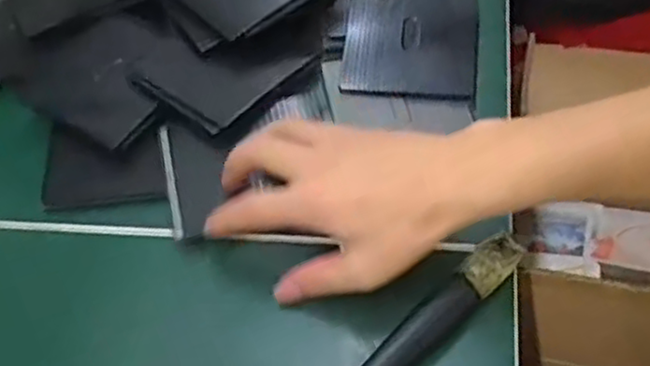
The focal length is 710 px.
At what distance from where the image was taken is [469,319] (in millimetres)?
405

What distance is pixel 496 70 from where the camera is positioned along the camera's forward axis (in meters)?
0.531

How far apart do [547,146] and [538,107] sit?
0.526 metres

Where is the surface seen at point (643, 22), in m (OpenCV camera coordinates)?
(0.457, -0.226, 1.015)

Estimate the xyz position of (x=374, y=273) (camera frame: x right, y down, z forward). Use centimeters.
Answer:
(2.9, 5.2, 39.8)

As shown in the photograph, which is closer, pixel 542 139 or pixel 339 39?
pixel 542 139

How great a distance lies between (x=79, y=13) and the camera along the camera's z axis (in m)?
0.591

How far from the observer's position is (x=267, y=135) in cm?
44.7

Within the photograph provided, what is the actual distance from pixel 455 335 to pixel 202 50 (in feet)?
0.930

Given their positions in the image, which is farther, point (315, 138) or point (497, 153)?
point (315, 138)

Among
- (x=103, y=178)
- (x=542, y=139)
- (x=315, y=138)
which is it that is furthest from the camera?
(x=103, y=178)

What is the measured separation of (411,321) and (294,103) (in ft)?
0.641

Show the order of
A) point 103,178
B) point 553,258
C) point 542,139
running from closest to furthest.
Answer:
point 542,139 < point 103,178 < point 553,258

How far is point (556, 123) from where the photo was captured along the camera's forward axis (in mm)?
375

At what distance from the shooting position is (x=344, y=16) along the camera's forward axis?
0.562m

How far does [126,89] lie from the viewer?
532mm

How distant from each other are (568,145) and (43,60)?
16.02 inches

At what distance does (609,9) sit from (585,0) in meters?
0.036

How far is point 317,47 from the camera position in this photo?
0.548m

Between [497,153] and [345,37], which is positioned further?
[345,37]

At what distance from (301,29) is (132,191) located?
0.581ft

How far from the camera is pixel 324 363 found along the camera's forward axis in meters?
0.425

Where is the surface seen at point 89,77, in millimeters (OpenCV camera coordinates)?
(-174, -77, 544)
